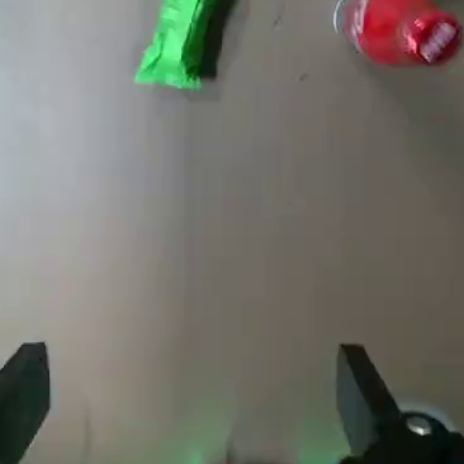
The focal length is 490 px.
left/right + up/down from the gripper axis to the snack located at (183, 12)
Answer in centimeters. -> To center the snack located at (183, 12) on the tool axis, the gripper moves 2.5 centimeters left and 15.8 centimeters up.
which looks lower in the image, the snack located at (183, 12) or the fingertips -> The fingertips are lower in the image.
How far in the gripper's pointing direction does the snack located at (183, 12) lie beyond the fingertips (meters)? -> Around 0.255 meters to go.
